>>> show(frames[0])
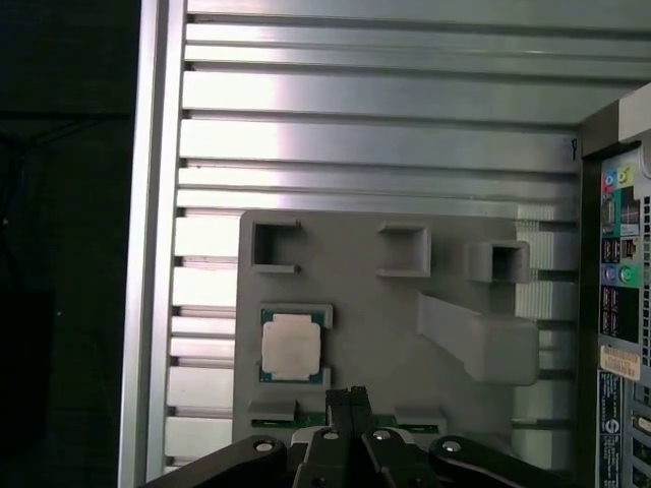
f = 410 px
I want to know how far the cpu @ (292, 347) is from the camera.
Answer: 29.9 cm
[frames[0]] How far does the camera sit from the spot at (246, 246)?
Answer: 31.7 cm
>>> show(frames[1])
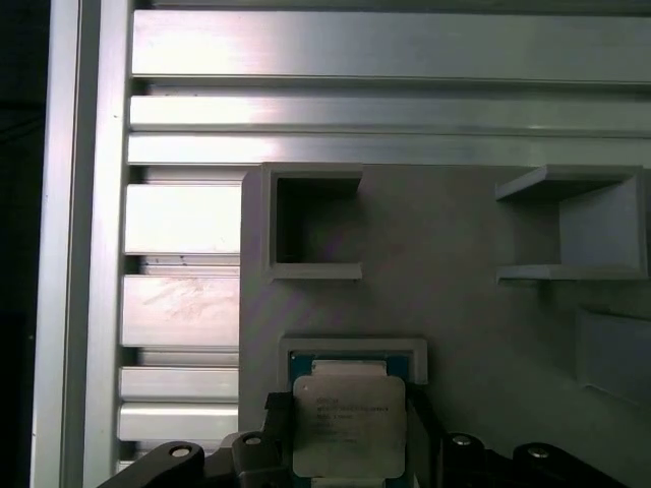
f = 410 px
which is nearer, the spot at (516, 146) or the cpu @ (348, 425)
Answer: the cpu @ (348, 425)
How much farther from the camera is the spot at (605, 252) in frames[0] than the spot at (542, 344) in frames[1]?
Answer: 13.1 cm
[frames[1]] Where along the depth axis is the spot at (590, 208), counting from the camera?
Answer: 15.1 cm
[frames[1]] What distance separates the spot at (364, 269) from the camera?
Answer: 16.9 cm
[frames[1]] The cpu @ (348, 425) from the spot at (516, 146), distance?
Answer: 13.8 cm
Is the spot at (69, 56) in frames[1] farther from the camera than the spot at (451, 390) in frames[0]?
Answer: no
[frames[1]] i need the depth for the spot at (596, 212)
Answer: 14.7 cm
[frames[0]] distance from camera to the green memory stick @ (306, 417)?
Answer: 30.8 cm
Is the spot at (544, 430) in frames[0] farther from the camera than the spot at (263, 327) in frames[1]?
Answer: yes
